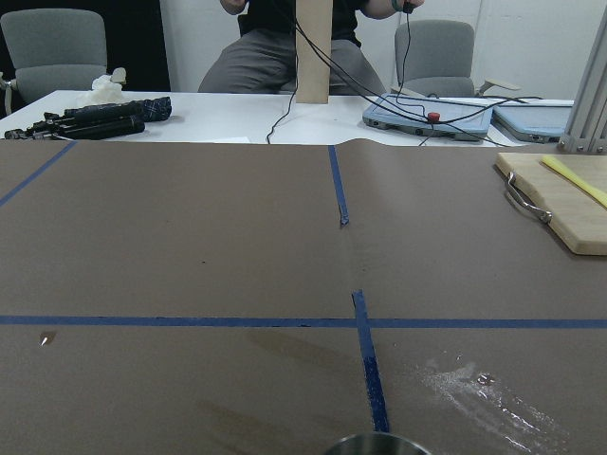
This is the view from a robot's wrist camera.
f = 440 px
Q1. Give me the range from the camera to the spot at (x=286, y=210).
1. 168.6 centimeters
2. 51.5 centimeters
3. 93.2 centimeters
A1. 2. 51.5 centimeters

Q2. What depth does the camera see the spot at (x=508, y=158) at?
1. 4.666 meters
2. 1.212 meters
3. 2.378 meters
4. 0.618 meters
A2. 4. 0.618 meters

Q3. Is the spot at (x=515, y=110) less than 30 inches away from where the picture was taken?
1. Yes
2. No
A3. 2. No

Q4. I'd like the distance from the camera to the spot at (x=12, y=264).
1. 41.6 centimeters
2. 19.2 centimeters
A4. 1. 41.6 centimeters

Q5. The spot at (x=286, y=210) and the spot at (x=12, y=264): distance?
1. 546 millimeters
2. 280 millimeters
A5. 2. 280 millimeters

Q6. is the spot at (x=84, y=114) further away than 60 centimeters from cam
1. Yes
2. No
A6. 1. Yes

